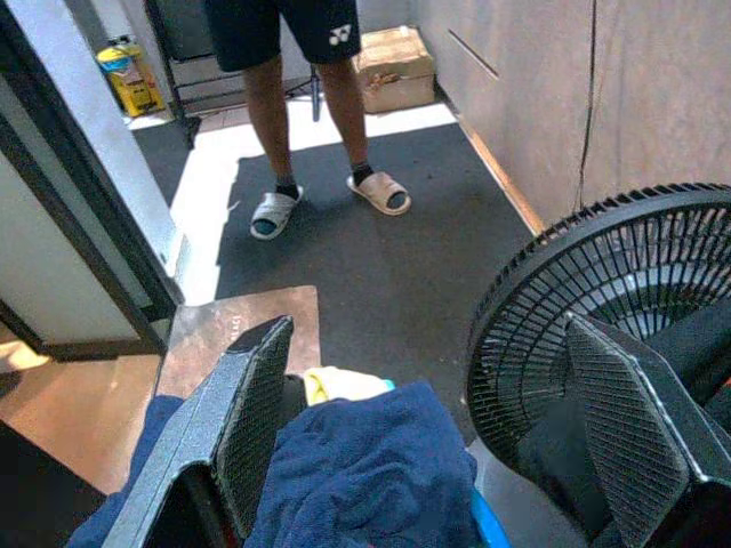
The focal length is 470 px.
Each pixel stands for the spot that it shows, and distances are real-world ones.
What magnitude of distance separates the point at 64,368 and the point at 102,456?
0.961 feet

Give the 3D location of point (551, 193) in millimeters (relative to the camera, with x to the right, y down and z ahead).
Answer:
(427, -193, 1098)

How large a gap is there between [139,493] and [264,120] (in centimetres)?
127.8

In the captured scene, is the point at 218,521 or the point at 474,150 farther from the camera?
the point at 474,150

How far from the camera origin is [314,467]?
0.982 feet

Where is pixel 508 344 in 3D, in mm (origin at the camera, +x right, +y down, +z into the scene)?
(124, 62, 416)

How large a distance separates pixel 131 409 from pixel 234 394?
1.05 metres

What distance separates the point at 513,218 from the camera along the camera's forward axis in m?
1.28

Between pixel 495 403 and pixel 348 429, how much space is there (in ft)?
0.61

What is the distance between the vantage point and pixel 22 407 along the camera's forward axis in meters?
1.02

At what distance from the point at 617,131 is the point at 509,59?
18.62 inches

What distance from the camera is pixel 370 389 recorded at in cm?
34.9

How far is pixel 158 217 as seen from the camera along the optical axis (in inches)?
45.45

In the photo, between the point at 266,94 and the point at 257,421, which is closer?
the point at 257,421

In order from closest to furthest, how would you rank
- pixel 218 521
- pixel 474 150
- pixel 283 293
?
pixel 218 521 → pixel 283 293 → pixel 474 150

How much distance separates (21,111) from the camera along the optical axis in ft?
2.60

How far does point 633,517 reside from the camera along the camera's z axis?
82 millimetres

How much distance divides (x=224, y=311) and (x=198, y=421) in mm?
1118

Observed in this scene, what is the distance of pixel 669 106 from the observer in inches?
26.34

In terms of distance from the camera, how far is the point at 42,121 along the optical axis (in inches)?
32.46

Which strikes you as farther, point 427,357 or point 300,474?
point 427,357

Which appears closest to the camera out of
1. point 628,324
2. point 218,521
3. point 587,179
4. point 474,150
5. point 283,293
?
point 218,521

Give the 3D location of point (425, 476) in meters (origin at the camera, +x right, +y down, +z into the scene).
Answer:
(0.035, 0.127, 0.294)
